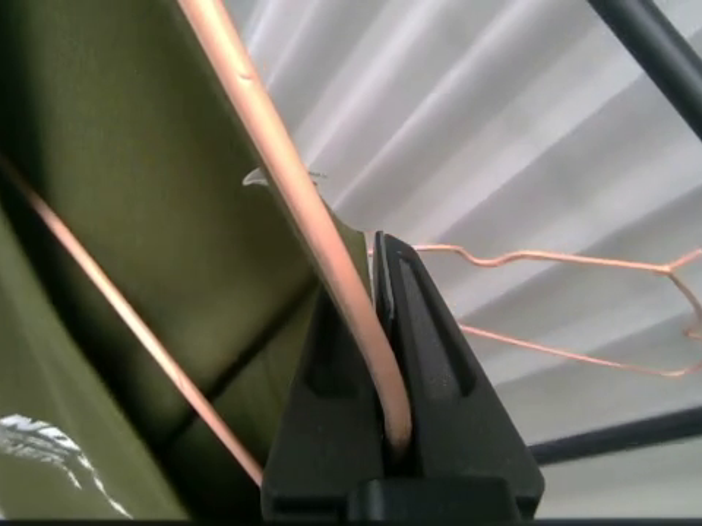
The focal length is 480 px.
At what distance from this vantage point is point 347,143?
4.294 feet

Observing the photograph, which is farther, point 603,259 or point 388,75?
point 388,75

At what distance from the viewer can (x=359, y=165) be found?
130.6 cm

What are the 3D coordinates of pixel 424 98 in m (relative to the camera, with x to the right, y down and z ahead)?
(0.169, -0.380, 1.104)

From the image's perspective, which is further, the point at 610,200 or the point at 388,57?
the point at 388,57

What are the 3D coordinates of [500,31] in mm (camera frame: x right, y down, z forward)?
(290, -450, 930)

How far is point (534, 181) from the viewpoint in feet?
3.16

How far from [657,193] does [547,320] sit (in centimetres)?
32.5

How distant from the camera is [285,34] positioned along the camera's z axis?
1352 mm

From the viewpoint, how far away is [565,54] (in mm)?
869

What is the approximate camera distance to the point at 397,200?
1.23 meters

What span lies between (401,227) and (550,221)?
35.8cm

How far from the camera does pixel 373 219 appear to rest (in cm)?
128.8

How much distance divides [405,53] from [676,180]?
62.0cm

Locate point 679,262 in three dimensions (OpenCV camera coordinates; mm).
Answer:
(554, -1, 821)

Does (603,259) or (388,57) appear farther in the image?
(388,57)

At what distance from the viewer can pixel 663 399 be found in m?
0.92

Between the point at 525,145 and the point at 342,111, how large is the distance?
52.7cm

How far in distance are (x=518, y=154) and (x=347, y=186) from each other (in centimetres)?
51.3

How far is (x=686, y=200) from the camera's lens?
31.16 inches

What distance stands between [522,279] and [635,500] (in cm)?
51.4
